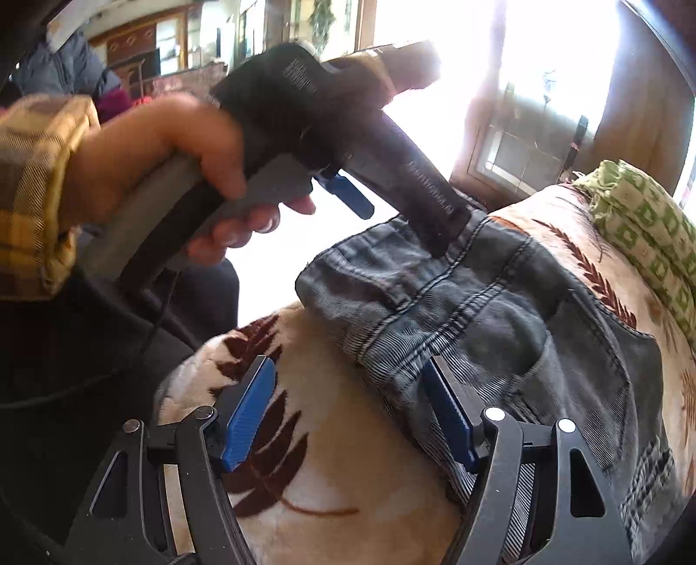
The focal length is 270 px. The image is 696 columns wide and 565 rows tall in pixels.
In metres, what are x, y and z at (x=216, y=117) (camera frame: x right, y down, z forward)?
(-0.049, -0.066, 0.078)

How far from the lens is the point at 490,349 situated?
0.417 feet

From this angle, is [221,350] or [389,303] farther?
[221,350]

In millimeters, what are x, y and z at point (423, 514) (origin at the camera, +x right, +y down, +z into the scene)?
(39, 112, 94)

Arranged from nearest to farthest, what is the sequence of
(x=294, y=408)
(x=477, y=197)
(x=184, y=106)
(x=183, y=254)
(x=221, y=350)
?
(x=184, y=106)
(x=183, y=254)
(x=294, y=408)
(x=221, y=350)
(x=477, y=197)

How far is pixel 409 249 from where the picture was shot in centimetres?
17.5

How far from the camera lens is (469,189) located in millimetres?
1233

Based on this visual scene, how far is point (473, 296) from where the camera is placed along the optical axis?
149mm

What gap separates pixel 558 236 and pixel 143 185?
1.355 ft

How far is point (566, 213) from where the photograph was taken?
1.073ft

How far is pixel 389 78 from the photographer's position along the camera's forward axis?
9.2 cm

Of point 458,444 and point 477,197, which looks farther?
point 477,197

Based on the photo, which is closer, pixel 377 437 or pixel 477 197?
pixel 377 437

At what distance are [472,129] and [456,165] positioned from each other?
0.769 feet

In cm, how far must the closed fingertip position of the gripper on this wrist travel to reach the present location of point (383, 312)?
3.3

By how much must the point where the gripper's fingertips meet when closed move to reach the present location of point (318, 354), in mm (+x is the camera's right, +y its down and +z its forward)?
(-18, 2, 30)

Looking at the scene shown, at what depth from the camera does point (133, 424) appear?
0.061m

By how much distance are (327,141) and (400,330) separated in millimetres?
96

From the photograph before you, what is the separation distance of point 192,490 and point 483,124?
4.786 ft

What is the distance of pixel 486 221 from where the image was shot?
18.5cm

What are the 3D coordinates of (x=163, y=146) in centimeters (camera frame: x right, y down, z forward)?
(-7.2, -5.7, 7.7)

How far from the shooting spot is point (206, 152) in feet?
0.273

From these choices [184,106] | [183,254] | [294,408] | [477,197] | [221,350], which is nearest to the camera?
[184,106]

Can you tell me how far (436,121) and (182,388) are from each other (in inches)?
70.15

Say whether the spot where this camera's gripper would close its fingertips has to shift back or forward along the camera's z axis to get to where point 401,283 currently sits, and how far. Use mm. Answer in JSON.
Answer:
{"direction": "forward", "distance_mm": 21}

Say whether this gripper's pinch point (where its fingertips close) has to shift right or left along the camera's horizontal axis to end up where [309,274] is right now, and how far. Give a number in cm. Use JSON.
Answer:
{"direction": "left", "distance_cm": 2.3}
